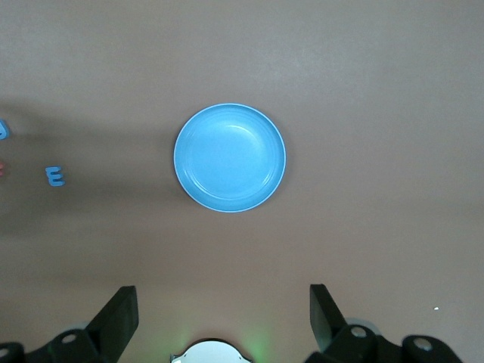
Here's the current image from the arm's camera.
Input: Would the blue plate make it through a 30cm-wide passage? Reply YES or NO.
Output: YES
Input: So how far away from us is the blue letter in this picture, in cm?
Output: Relative to the camera, the blue letter sits at a depth of 53.6cm.
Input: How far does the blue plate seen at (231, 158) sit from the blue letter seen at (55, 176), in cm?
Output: A straight line from the blue letter to the blue plate would be 32.6cm long.
